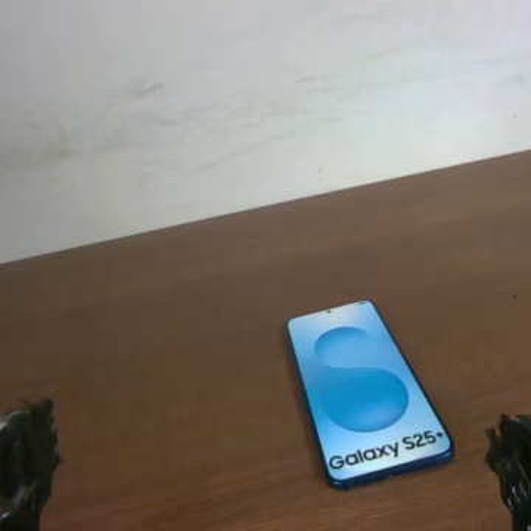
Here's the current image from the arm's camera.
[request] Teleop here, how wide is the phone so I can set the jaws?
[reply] around 76mm
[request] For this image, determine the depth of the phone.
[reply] around 285mm
